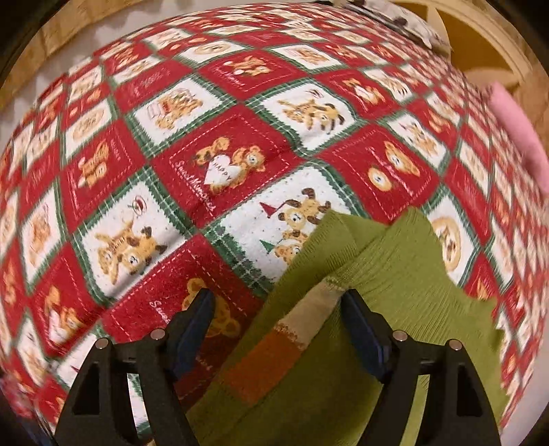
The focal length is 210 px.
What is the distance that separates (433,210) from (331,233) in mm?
108

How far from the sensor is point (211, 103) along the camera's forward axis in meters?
0.161

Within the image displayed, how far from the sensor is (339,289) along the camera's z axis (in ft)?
0.332

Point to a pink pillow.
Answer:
(522, 144)

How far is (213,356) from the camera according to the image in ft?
0.338

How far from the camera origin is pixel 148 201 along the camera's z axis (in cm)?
13.0

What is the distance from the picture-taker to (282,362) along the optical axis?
0.083 m

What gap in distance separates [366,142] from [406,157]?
0.043 meters

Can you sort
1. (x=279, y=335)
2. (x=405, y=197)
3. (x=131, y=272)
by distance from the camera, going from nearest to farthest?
(x=279, y=335)
(x=131, y=272)
(x=405, y=197)

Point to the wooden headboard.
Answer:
[480,38]

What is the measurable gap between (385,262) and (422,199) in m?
0.084

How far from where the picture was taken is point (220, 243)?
0.123 meters

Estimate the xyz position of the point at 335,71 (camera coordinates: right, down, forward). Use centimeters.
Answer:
(7.5, -21.1, 20.2)

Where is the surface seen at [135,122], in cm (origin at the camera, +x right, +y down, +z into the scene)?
(-13.9, -11.1, 15.0)

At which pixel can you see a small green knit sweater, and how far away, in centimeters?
[395,285], 10.7 centimeters

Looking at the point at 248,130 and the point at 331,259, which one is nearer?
the point at 331,259

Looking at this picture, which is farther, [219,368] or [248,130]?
[248,130]

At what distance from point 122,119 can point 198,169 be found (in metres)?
0.129

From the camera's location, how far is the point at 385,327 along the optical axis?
0.232ft

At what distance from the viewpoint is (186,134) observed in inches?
5.86
